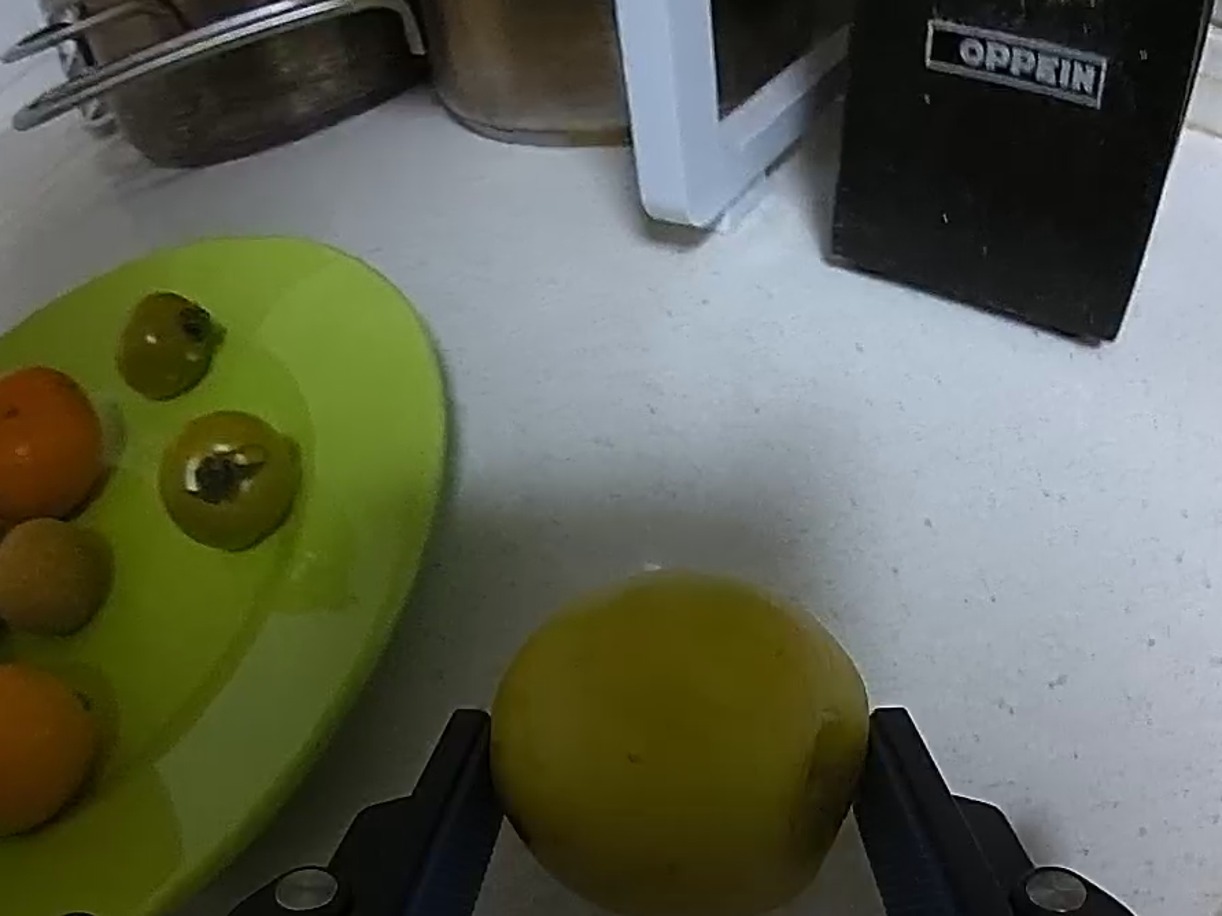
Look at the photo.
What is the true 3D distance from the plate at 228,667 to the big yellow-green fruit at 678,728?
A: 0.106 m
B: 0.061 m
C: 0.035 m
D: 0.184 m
A
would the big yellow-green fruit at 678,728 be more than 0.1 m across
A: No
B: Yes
A
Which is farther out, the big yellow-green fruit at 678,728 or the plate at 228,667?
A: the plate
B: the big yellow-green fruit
A
